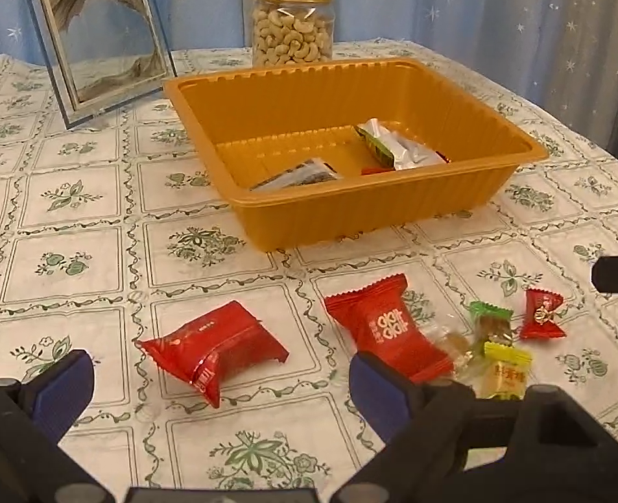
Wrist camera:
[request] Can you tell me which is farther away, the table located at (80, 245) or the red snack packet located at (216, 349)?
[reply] The table, I'd say.
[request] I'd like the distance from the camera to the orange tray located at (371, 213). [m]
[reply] Roughly 0.336 m from the viewpoint.
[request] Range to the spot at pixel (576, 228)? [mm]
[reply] 388 mm.
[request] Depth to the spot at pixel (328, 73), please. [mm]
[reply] The spot at pixel (328, 73) sits about 455 mm away.
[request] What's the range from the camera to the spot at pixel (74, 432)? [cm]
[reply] Roughly 20.4 cm from the viewpoint.
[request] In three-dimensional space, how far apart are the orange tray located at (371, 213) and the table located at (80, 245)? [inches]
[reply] ~8.2 in
